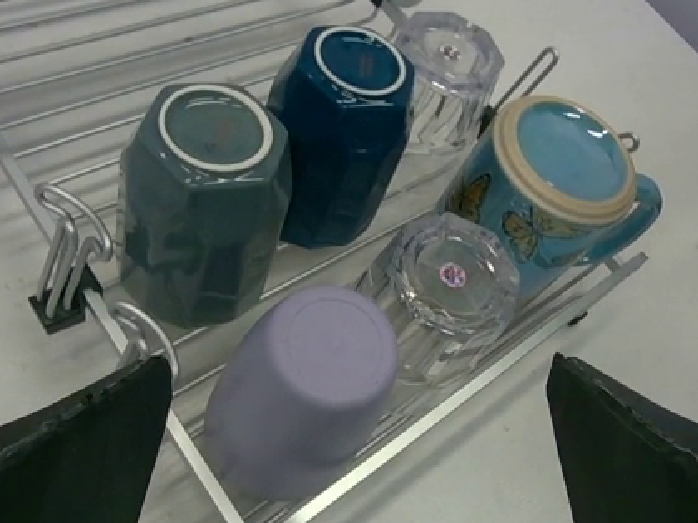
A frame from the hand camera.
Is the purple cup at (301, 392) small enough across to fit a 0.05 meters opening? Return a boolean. false
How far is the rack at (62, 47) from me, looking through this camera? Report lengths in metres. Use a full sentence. From the lens, the rack at (62, 47) is about 0.459 meters away.
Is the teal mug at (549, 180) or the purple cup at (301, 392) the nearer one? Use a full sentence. Of the teal mug at (549, 180) and the purple cup at (301, 392), the shallower in depth is the purple cup.
